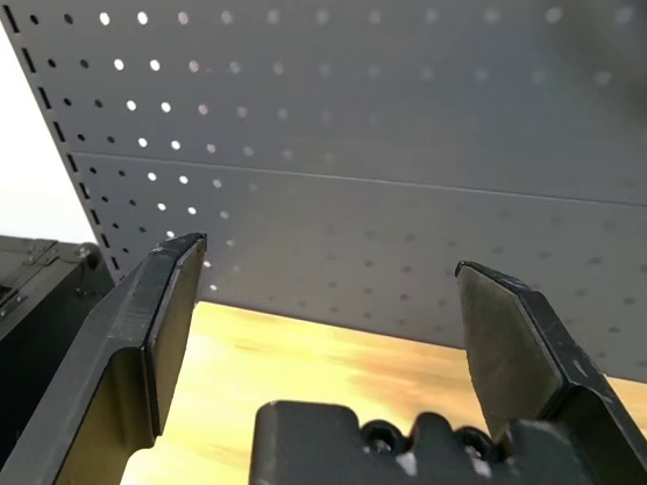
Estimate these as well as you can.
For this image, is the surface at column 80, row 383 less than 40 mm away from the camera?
No.
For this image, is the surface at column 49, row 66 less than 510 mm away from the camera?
Yes.
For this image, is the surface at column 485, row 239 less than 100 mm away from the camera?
No.
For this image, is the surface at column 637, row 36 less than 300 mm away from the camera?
Yes.
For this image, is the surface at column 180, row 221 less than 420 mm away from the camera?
Yes.
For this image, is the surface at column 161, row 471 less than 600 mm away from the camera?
Yes.
